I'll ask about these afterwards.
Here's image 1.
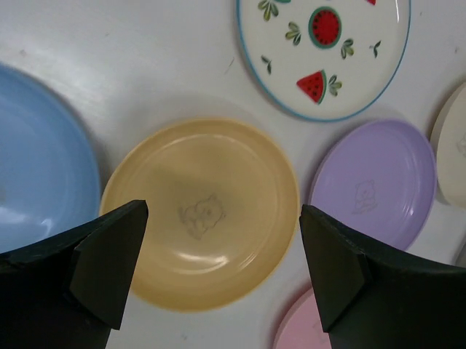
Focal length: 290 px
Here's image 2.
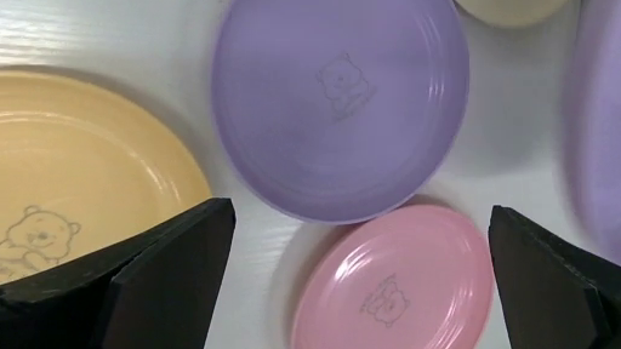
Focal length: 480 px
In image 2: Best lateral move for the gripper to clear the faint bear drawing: right.
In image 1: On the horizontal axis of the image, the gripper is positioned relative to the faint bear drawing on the left.
